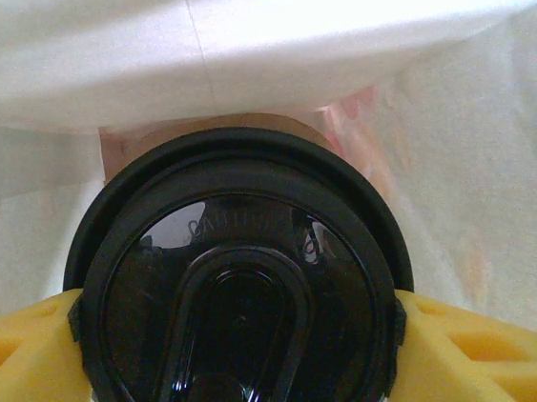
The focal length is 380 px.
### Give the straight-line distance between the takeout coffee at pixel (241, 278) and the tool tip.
1.6 cm.

